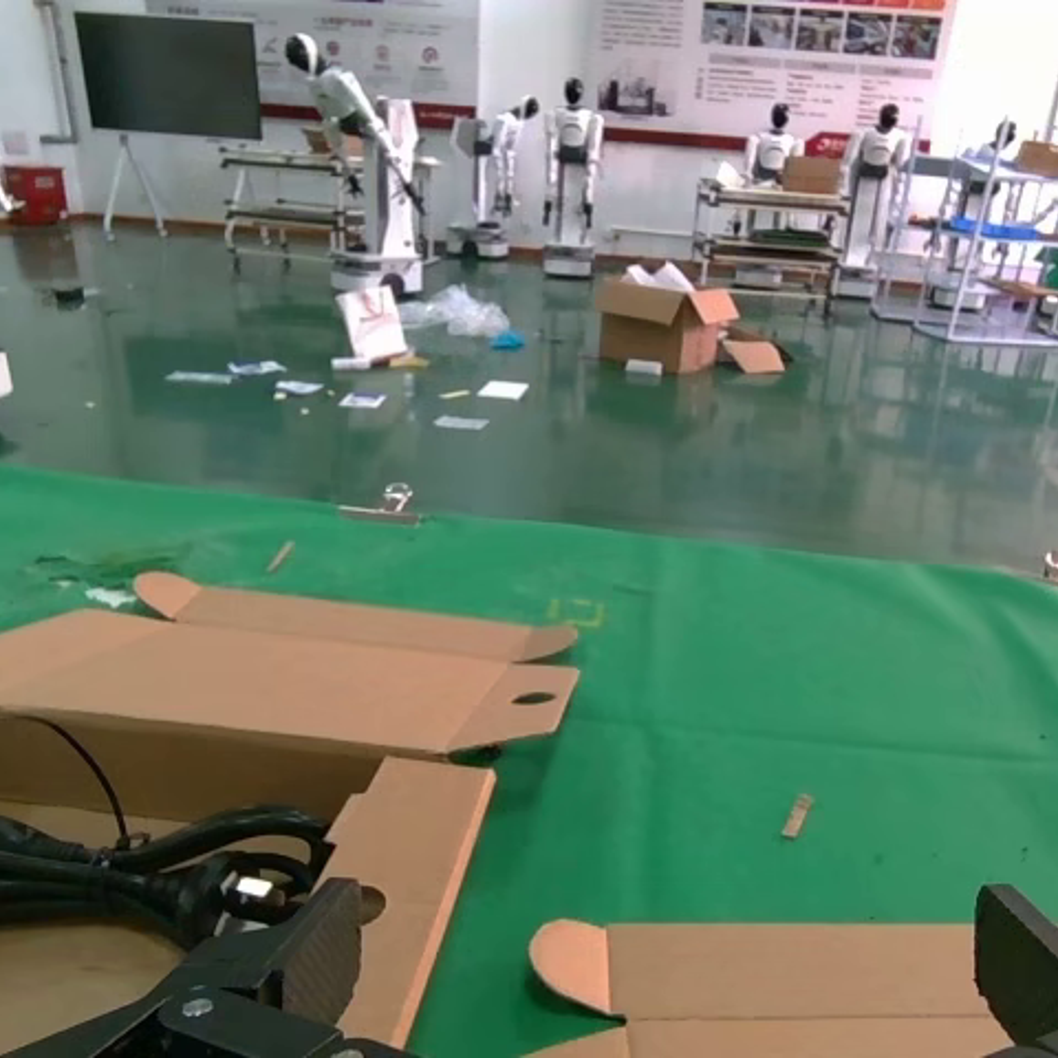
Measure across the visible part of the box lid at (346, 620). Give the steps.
Real span ≈ 29.4 cm
Edges: (138, 593), (566, 650)
Span in pixels = sqrt((566 - 138)^2 + (650 - 593)^2) = 432 px
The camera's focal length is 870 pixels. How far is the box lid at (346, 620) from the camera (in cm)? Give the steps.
Distance = focal length * real span / span in pixels = 870 * 29.4 / 432 = 59.2 cm
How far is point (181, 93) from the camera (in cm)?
568.9
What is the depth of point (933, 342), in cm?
484.8
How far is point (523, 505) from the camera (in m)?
2.769
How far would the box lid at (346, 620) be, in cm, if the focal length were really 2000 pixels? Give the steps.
Distance = focal length * real span / span in pixels = 2000 * 29.4 / 432 = 136.1 cm
